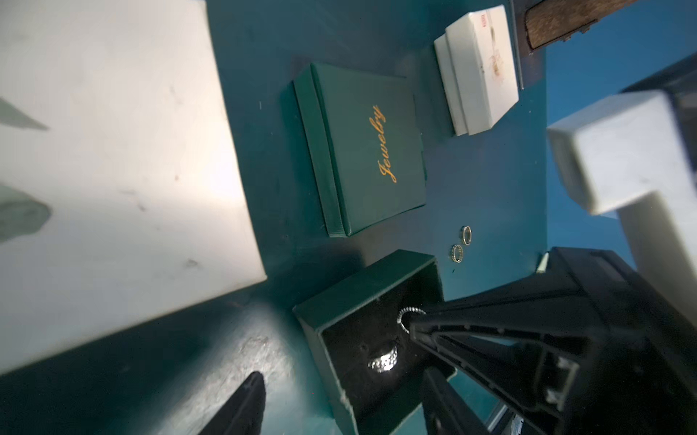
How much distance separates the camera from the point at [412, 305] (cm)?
16.7 cm.
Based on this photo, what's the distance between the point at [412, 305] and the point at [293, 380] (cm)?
8.6 cm.
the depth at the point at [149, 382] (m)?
0.095 m.
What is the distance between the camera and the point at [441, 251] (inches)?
9.3 in.
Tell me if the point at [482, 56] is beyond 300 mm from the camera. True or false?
False.
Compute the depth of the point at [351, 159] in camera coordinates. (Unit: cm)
13.2 cm.
